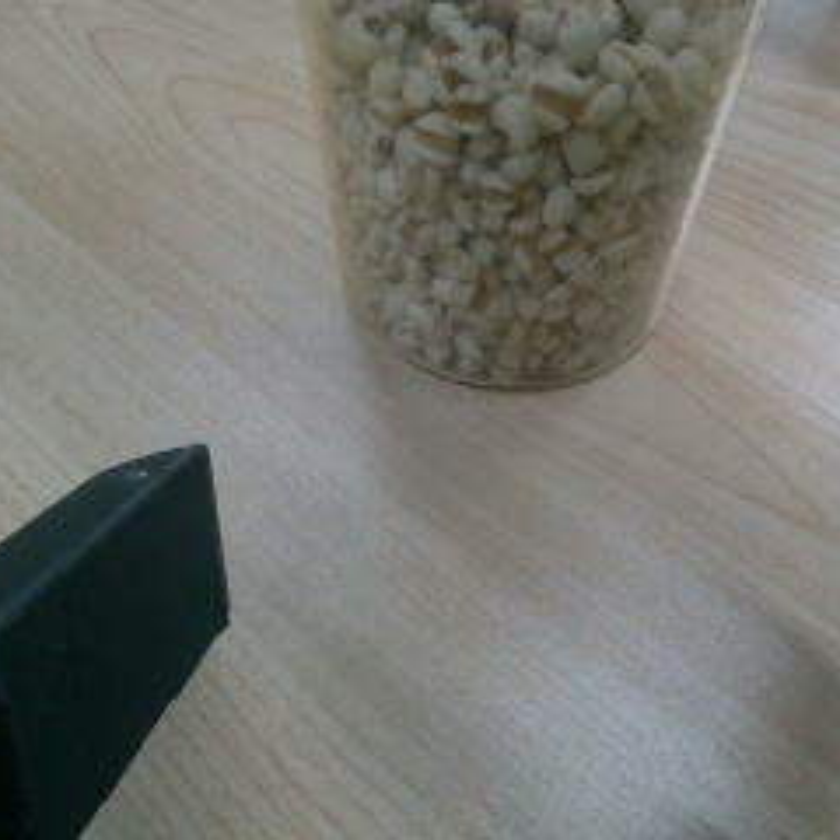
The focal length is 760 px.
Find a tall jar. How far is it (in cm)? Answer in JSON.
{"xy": [526, 113], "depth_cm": 10.2}
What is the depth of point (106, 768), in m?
0.068
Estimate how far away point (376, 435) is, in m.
0.141
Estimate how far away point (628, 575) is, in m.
0.128
